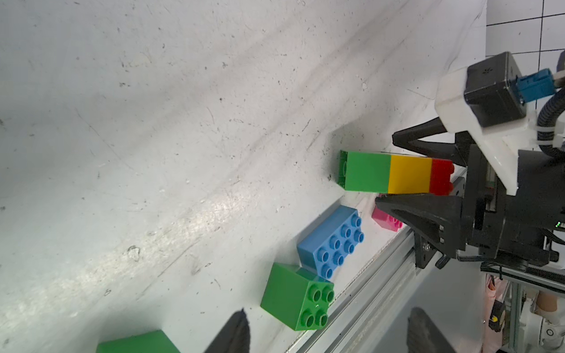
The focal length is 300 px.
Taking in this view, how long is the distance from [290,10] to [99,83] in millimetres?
136

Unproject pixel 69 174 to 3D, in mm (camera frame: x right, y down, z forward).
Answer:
(-95, -2, 149)

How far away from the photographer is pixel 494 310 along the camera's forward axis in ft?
2.62

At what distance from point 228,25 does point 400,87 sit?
238 millimetres

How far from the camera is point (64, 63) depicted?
0.459ft

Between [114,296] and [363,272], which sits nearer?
[114,296]

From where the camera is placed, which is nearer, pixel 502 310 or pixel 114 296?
pixel 114 296

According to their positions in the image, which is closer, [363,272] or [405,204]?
[405,204]

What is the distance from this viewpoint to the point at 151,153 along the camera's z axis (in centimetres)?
17.0

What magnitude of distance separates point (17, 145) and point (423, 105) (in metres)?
0.41

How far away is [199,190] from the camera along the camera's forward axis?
0.19 m

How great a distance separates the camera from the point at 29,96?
13.5cm

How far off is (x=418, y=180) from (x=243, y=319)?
0.684 feet

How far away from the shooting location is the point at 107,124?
0.15 metres

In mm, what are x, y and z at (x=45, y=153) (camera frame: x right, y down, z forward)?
(-100, -10, 142)

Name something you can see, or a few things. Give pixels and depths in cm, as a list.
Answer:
- red brick (442,176): 25.5 cm

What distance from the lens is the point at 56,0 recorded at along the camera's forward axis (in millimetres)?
134

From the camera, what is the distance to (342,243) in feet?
0.89
